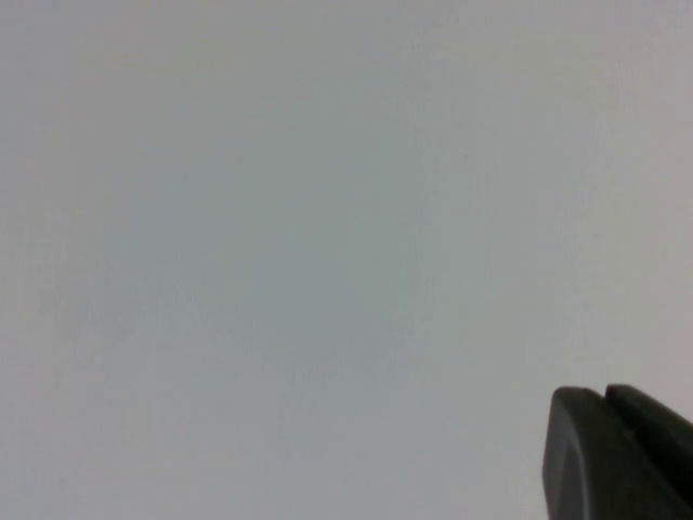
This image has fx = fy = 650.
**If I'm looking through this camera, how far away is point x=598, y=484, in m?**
0.081

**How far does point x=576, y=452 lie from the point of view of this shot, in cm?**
9.5

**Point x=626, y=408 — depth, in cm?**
10.0

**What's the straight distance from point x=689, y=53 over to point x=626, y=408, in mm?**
482

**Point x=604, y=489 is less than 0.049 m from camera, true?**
no

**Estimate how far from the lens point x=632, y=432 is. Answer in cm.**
9.3

